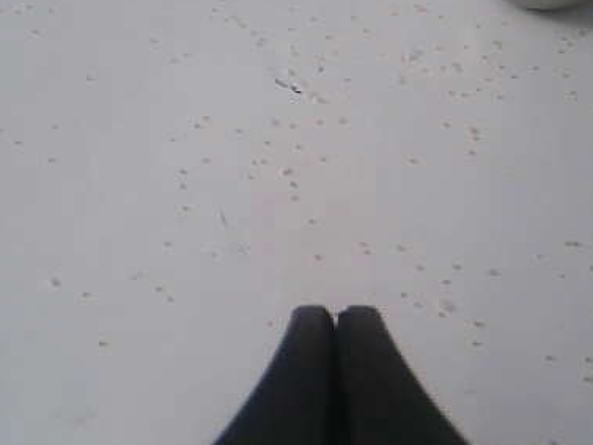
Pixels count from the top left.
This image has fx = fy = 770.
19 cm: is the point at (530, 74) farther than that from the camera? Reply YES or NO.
YES.
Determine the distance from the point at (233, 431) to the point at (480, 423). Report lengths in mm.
160
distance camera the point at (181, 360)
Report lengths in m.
0.25
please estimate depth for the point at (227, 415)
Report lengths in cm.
24
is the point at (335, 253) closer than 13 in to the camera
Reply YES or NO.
YES.
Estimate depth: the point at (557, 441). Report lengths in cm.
22
